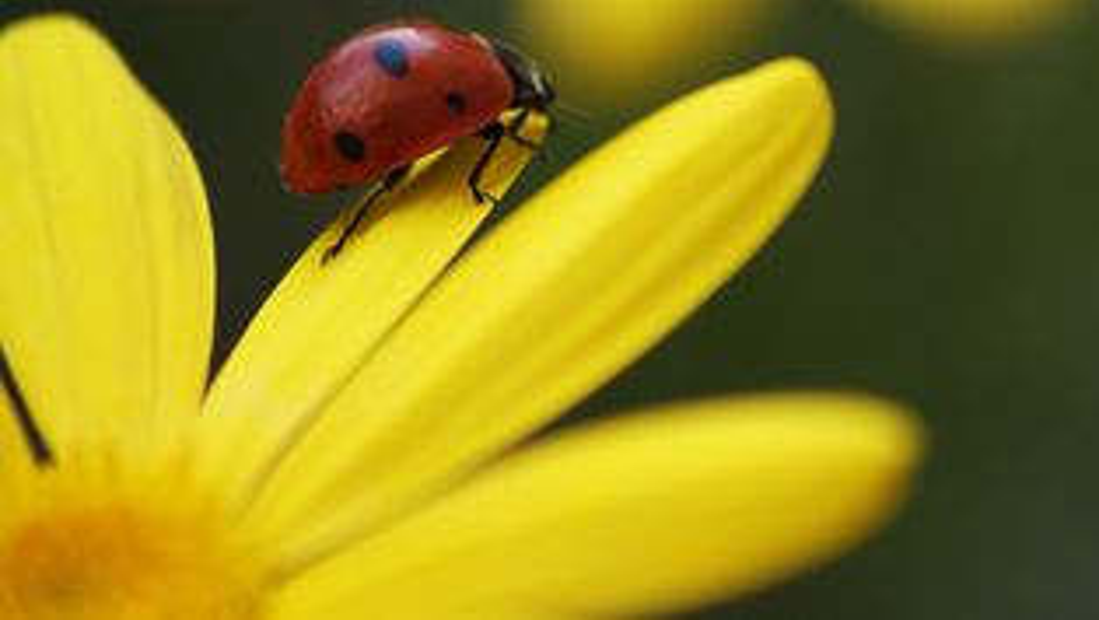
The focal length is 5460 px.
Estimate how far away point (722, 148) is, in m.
0.118
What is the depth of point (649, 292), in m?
0.118
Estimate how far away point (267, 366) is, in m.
0.124
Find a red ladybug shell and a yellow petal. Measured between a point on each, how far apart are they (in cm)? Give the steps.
Red ladybug shell: pixel (390, 103), depth ~ 13.4 cm
Yellow petal: pixel (554, 306), depth ~ 11.9 cm
Difference across the image ~ 0.6 cm
Depth difference = 13.4 - 11.9 = 1.5 cm
Straight-line distance = sqrt(difference across the image**2 + depth difference**2) = sqrt(0.6**2 + 1.5**2) = 1.6 cm
